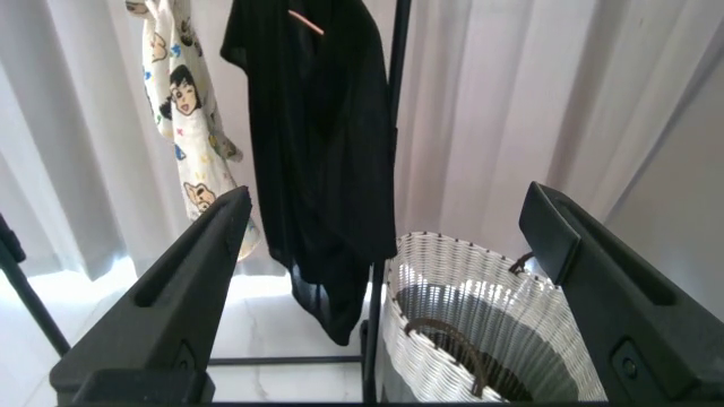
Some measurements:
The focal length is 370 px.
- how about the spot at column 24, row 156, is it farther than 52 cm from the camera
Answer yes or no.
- Yes
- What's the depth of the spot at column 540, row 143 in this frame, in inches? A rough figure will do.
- 40 in
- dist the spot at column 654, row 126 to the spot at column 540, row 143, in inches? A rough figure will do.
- 16 in
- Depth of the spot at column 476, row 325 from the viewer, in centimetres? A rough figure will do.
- 94 cm
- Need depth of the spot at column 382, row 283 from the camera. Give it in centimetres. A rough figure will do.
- 74 cm
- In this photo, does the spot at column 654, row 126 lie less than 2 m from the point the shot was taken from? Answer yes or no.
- Yes
